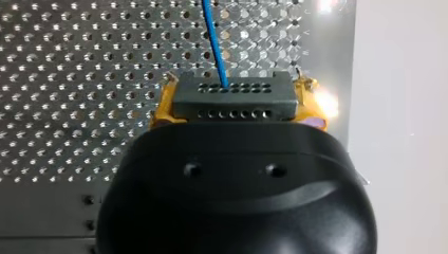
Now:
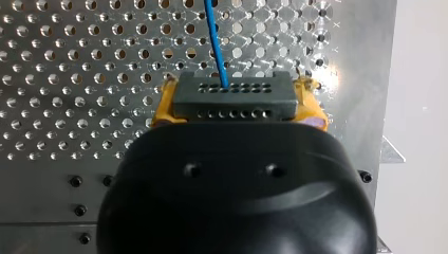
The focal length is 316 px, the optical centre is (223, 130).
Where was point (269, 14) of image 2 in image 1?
[251, 64]
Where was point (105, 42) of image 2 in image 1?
[117, 86]
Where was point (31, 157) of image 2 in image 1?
[51, 179]
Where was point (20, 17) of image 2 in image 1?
[49, 65]
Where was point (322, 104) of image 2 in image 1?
hidden
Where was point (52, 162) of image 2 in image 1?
[68, 184]
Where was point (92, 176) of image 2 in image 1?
[102, 195]
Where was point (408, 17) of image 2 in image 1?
[364, 65]
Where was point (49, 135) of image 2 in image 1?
[66, 161]
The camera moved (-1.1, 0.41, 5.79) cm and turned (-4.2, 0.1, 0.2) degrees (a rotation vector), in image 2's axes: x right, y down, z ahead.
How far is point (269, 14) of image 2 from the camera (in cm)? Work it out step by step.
In image 1: (251, 64)
Lens distortion: small
With the camera's turn undone = (251, 64) rotated by (4.2, -0.1, -0.2) degrees = (251, 39)
Disparity in y = 39 - 14 = 25 px
Pixels from centre = 39 - 130 = -91 px
Depth = (focal length · move down - pixels from centre · move ahead) / disparity = (316 · 0.41 - (-91) · 5.79) / 25 = (129.56 - (-526.89)) / 25 = 656.45 / 25 = 26.3 cm
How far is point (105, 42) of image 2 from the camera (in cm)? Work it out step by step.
In image 1: (117, 86)
Lens distortion: small
With the camera's turn undone = (117, 86) rotated by (4.2, -0.1, -0.2) degrees = (115, 62)
Disparity in y = 62 - 42 = 20 px
Pixels from centre = 62 - 130 = -68 px
Depth = (focal length · move down - pixels from centre · move ahead) / disparity = (316 · 0.41 - (-68) · 5.79) / 20 = (129.56 - (-393.72)) / 20 = 523.28 / 20 = 26.2 cm
